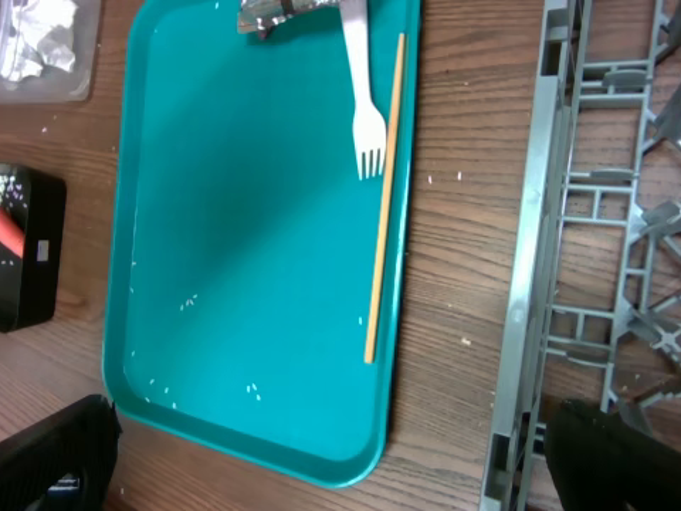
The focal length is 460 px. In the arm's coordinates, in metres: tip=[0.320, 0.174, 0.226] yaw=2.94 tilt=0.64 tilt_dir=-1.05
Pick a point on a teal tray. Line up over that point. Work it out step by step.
Teal tray: pixel (236, 369)
Spot straight below the gripper: (489, 319)
Offset right in the image ≈ -0.208 m
Offset up in the image ≈ -0.053 m
Image right, in the arm's axes = (cos(yaw), sin(yaw)) = (cos(2.94), sin(2.94)) = (-0.980, 0.200)
Image up, in the arm's axes = (-sin(yaw), cos(yaw)) = (-0.200, -0.980)
Move = offset right × image right + offset up × image up = -0.208 × (-0.980, 0.200) + (-0.053) × (-0.200, -0.980) = (0.214, 0.010) m
Goal = tip + move = (0.320, 0.174) + (0.214, 0.010) = (0.534, 0.184) m
Length of the move = √(0.214² + 0.010²) = 0.214 m
Lined up before moving (within 0.02 m)? 0.214 ≥ 0.02, so no
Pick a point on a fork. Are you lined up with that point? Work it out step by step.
Fork: pixel (368, 118)
Spot straight below the gripper: (489, 319)
Offset right in the image ≈ -0.082 m
Offset up in the image ≈ 0.143 m
Image right, in the arm's axes = (cos(yaw), sin(yaw)) = (cos(2.94), sin(2.94)) = (-0.980, 0.200)
Image up, in the arm's axes = (-sin(yaw), cos(yaw)) = (-0.200, -0.980)
Move = offset right × image right + offset up × image up = -0.082 × (-0.980, 0.200) + 0.143 × (-0.200, -0.980) = (0.052, -0.157) m
Goal = tip + move = (0.320, 0.174) + (0.052, -0.157) = (0.372, 0.017) m
Length of the move = √(0.052² + (-0.157)²) = 0.165 m
Lined up (within 0.02 m)? 0.165 ≥ 0.02, so no
